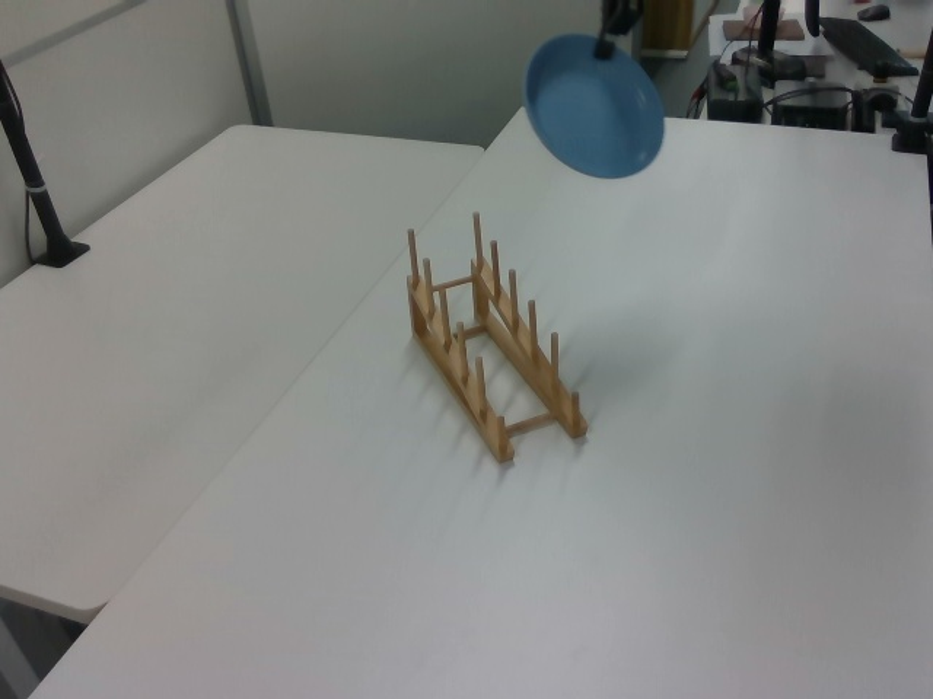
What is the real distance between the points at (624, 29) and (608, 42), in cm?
3.4
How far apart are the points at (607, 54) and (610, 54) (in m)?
0.004
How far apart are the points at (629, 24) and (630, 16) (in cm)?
1.5
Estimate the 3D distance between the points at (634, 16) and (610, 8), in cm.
4.9
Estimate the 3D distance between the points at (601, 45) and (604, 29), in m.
0.024
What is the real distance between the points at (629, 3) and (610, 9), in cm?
4.5
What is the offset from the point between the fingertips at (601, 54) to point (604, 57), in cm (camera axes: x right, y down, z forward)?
0.3, 0.6, -0.7
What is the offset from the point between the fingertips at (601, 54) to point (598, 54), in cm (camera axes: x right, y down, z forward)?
-0.5, 0.3, -1.0
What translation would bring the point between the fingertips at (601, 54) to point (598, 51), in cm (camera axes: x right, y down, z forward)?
-0.6, 0.1, -1.3
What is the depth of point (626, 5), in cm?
102.9
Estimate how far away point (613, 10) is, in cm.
107.7
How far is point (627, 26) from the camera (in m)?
1.062
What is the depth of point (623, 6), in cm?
102.8
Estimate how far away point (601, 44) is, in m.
1.116
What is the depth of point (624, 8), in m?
1.029
